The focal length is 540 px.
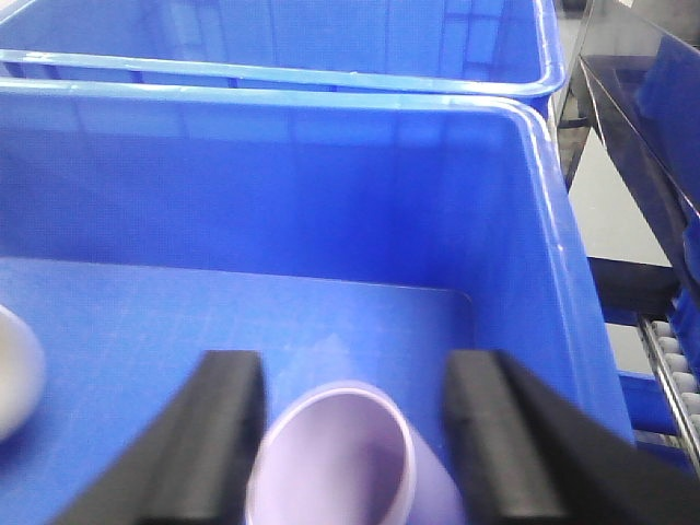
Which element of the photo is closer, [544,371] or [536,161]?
[544,371]

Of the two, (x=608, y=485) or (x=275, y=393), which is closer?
(x=608, y=485)

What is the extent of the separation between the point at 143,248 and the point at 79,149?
92 millimetres

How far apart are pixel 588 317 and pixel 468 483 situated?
0.139 metres

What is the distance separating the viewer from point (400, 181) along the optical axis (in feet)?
1.148

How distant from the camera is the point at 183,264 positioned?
43.0 centimetres

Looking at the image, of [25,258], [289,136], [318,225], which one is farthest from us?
[25,258]

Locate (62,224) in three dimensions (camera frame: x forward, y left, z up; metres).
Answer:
(0.414, 0.218, 0.015)

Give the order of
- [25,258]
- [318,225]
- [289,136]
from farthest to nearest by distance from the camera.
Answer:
[25,258] > [318,225] > [289,136]

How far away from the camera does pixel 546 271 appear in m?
0.230

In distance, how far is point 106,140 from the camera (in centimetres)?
35.5

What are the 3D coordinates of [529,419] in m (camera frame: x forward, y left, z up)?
(0.087, -0.029, -0.028)

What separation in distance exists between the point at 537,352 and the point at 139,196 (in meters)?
0.287

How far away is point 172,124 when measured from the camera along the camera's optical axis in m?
0.341

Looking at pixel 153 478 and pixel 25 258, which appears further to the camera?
pixel 25 258

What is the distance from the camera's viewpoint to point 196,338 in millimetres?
389

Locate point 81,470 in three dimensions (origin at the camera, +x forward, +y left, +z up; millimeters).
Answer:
(326, 160, -136)

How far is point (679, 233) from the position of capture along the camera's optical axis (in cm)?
32.2

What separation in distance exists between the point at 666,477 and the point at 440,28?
0.610 m

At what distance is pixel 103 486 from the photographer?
71mm

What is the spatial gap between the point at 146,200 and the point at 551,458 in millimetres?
360

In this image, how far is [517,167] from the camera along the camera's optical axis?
0.964 feet

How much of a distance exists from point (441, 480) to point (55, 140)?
1.037ft
